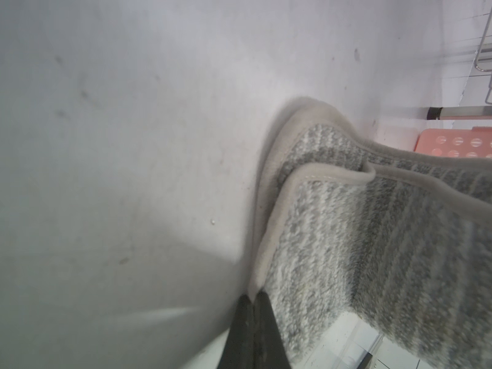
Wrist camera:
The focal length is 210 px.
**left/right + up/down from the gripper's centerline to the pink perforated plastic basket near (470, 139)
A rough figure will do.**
right: 10 inches / up: 1 inch

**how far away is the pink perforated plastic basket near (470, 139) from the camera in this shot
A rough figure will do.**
about 9 inches

